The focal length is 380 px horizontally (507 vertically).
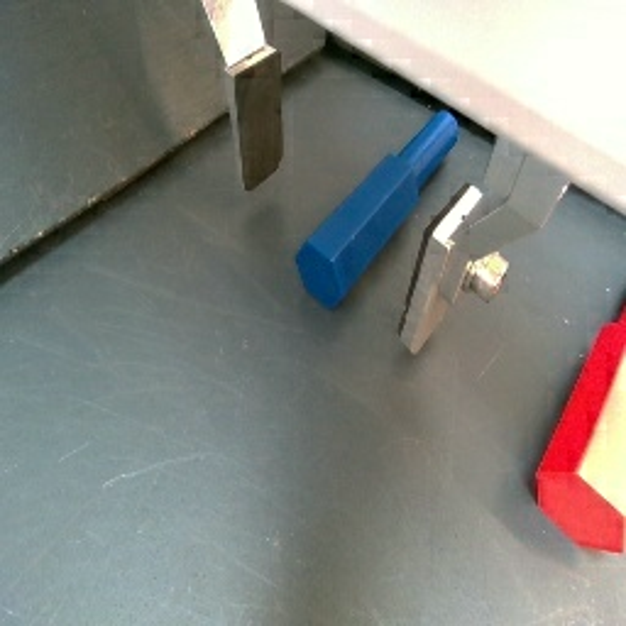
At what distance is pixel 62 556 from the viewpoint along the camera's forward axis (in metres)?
0.10

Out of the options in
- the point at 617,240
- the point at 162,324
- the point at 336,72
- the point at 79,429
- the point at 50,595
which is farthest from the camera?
the point at 336,72

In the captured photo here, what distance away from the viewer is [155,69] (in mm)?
176

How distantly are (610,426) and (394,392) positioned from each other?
0.06 m

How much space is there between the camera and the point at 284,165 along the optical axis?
7.44 inches

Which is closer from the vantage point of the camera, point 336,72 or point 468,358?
point 468,358

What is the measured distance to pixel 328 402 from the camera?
0.13m

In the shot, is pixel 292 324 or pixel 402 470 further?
pixel 292 324

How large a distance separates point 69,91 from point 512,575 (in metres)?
0.20

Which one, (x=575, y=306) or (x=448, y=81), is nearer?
(x=448, y=81)

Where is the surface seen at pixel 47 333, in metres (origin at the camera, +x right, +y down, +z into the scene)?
(-0.094, 0.005, 0.138)

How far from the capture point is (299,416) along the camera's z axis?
0.12m

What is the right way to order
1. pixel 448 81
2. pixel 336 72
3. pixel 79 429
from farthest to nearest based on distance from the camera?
pixel 336 72, pixel 79 429, pixel 448 81

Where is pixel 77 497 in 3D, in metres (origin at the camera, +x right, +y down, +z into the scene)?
(-0.067, 0.040, 0.111)

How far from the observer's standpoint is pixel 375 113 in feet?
0.70

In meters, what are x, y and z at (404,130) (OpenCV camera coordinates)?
(0.053, -0.075, 0.206)

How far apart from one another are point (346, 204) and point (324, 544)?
0.09m

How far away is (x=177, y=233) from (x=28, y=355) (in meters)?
0.06

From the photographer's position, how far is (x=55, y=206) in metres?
0.15

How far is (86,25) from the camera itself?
159mm

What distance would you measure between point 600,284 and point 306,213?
0.12 meters

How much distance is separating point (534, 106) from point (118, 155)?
16.1cm

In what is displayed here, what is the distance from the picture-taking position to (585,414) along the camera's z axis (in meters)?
0.11
